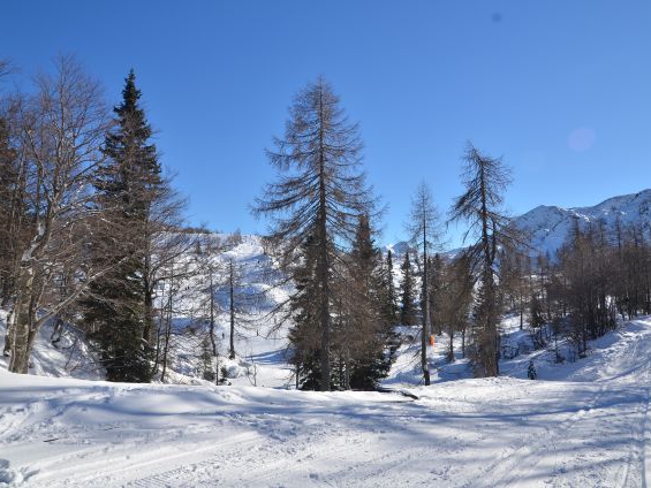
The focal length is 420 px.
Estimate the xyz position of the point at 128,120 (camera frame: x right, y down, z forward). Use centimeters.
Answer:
(-681, -428, 1460)

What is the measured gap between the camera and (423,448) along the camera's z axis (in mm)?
5889

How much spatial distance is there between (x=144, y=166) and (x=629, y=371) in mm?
28126

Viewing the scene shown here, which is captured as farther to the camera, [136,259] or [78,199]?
[136,259]

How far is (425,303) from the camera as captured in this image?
2221cm

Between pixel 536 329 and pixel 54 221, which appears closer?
pixel 54 221

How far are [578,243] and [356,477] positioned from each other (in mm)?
45668

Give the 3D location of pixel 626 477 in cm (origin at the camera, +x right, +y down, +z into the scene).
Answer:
(346, 269, 486)

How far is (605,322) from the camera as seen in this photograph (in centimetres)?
4155

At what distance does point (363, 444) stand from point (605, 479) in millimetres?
2904

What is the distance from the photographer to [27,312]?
11934mm

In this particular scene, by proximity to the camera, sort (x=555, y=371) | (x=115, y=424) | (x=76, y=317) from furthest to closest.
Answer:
(x=555, y=371) > (x=76, y=317) > (x=115, y=424)

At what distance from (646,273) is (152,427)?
6167cm

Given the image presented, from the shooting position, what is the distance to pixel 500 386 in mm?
12578

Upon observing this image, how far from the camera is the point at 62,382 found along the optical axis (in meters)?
7.82

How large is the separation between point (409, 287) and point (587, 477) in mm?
51400

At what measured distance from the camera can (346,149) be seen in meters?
15.1

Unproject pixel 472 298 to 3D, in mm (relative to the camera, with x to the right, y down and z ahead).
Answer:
(6622, 2458, 18944)

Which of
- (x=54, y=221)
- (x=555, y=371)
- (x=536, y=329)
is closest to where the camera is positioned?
(x=54, y=221)

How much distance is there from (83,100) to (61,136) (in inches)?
46.2

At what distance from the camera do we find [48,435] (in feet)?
18.5

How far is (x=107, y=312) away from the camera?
663 inches

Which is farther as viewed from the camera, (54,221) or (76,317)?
(76,317)
